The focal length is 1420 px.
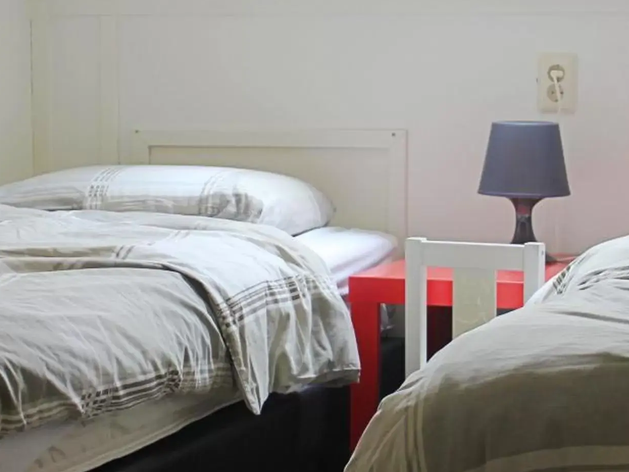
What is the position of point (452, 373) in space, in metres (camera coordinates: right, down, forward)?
(0.14, 0.14, 1.49)

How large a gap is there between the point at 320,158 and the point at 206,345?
1.34 meters

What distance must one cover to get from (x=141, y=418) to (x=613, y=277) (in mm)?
765

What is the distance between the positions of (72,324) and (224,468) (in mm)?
564

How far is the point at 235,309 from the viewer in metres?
2.47

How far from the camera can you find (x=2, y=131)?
382 centimetres

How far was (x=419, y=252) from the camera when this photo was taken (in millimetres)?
2757

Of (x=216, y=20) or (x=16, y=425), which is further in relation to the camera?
(x=216, y=20)

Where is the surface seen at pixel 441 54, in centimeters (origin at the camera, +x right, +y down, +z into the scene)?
(31, -45, 351)

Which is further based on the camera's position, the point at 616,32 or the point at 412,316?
the point at 616,32

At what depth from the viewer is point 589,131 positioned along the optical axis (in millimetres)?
3407

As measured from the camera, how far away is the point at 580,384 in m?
1.40

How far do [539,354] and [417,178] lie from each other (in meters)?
2.12

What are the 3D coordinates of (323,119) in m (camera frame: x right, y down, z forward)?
(0.02, -0.30, 3.62)

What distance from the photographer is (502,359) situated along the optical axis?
4.85 ft

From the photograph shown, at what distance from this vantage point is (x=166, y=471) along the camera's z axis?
7.56ft

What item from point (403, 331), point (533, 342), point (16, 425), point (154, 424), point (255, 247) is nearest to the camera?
point (533, 342)

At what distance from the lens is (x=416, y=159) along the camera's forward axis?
3.56 metres

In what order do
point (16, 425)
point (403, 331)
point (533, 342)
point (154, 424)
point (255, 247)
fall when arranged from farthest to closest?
point (403, 331) → point (255, 247) → point (154, 424) → point (16, 425) → point (533, 342)

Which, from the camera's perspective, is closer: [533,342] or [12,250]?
[533,342]

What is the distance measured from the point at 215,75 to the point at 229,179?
53cm

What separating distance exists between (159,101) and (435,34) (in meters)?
0.77

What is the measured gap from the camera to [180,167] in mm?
3409
